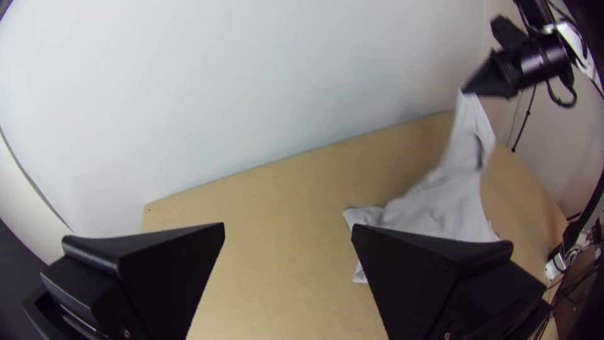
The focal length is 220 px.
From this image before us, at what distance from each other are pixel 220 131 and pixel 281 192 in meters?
0.205

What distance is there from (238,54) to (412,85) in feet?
1.821

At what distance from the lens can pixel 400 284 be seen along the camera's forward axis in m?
0.062

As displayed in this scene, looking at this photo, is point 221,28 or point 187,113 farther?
point 187,113

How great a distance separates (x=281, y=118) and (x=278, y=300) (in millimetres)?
410

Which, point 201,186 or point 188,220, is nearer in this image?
point 188,220

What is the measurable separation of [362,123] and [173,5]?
1.955 feet

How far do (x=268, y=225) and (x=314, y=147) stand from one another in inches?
11.06

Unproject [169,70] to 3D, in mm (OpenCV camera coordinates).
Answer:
(-245, -212, 365)

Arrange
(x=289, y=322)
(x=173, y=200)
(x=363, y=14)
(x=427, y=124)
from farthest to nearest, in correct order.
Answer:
1. (x=427, y=124)
2. (x=173, y=200)
3. (x=363, y=14)
4. (x=289, y=322)

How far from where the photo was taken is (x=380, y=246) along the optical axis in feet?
0.262

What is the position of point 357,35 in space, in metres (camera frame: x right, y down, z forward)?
(0.173, -0.342, 0.444)

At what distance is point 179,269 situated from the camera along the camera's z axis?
0.063m

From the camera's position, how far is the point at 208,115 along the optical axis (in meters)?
0.462

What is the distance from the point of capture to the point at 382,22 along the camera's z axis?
0.432 meters

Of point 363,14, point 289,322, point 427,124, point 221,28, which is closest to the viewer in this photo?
point 289,322

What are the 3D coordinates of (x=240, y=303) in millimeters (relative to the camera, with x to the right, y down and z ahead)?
(-85, 230, 327)

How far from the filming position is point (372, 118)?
2.078 ft

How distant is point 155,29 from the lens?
29.8 cm

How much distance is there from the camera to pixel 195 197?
1.741ft

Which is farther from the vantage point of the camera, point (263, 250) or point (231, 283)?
point (263, 250)

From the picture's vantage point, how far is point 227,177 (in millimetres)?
569

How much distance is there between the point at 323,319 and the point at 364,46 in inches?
23.93
